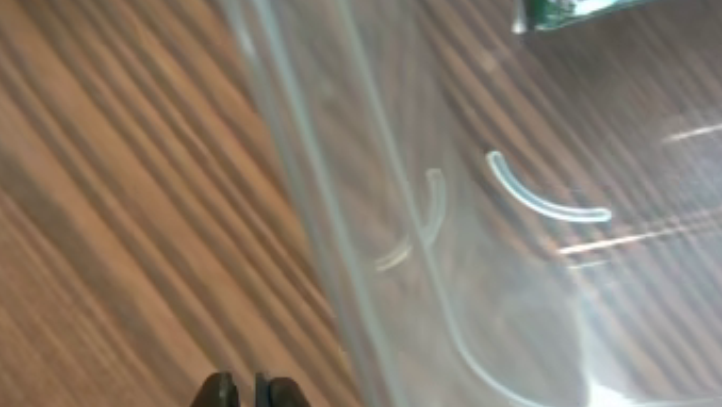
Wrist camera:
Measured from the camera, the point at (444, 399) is 7.8 inches away.
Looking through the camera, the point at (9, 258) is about 8.4 inches away.
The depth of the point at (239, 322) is 8.0 inches.
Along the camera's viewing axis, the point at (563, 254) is 7.1 inches out.
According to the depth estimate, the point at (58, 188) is 8.0 inches from the camera.
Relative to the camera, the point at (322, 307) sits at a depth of 7.7 inches.
